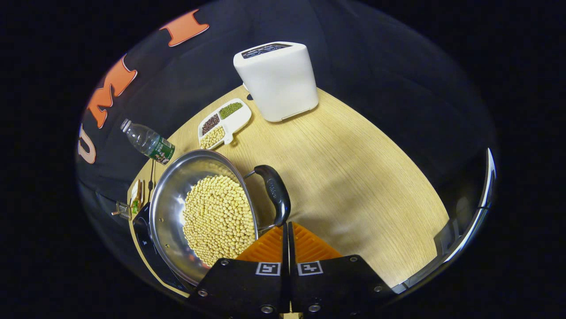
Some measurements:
Please compute the straight-line distance between pixel (316, 154) and pixel (218, 183). Use inches.
That's roughly 7.3 inches.
Which is the more distant of pixel (218, 183) and pixel (403, 197)?
Pixel (218, 183) sits farther back.
Is pixel (371, 110) in front of pixel (185, 115), as seen from the camera? Reply YES or NO.
NO.
Pixel (329, 119) is how far from the camera? Use inches.
It's about 9.9 inches away.
